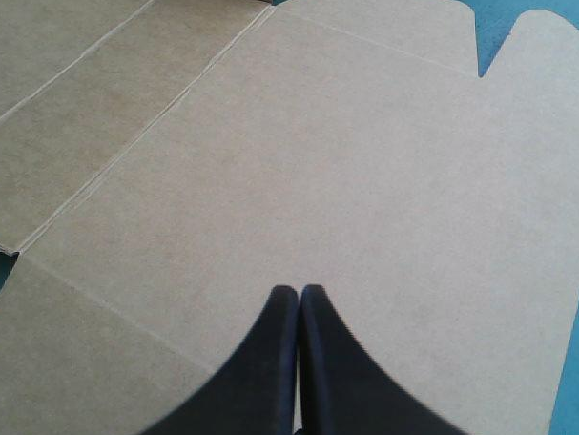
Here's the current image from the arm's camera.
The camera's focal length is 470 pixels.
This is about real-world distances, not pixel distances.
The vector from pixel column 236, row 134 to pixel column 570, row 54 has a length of 11.0 inches.
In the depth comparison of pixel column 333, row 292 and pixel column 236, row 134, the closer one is pixel column 333, row 292.
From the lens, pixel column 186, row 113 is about 13.1 inches away.
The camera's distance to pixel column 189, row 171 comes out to 12.0 inches.
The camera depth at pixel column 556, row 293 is 10.6 inches.
